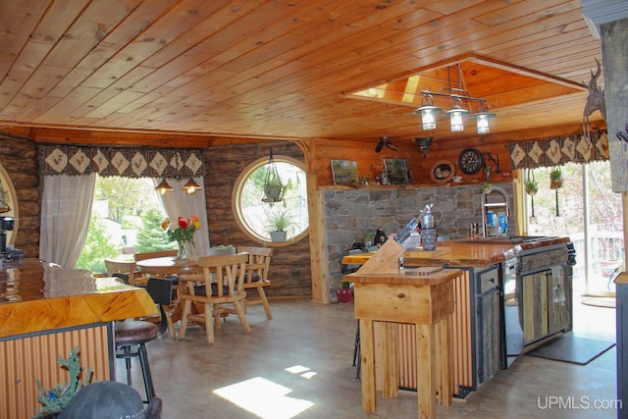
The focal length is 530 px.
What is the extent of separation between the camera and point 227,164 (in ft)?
26.0

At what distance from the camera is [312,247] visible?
7.16 meters

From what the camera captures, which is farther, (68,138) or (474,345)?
(68,138)

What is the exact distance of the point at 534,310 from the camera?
4.40 m

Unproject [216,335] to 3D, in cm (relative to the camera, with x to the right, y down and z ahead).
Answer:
(-101, 130, 554)

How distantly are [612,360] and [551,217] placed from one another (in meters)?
3.34

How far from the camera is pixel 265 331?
5625 mm

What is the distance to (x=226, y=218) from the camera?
26.0ft

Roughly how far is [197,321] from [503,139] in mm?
4838

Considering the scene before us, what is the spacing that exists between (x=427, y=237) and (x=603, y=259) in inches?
162

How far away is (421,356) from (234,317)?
383 centimetres

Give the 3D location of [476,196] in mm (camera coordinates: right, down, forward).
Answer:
(2305, -181, 7582)

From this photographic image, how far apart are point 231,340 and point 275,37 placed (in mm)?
3350

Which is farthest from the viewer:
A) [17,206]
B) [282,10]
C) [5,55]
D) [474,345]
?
[17,206]

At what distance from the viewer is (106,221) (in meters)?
7.29

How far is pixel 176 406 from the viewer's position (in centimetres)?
353

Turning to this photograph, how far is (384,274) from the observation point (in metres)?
3.14

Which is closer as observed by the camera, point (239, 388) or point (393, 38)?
point (393, 38)

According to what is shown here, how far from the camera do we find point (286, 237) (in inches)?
305

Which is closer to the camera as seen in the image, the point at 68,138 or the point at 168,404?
the point at 168,404

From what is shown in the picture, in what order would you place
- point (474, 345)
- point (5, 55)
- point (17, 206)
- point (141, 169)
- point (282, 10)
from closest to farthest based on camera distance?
point (282, 10) < point (5, 55) < point (474, 345) < point (17, 206) < point (141, 169)

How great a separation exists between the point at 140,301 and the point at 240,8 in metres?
1.34

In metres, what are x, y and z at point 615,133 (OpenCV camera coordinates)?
(1.24, -0.31, 2.20)
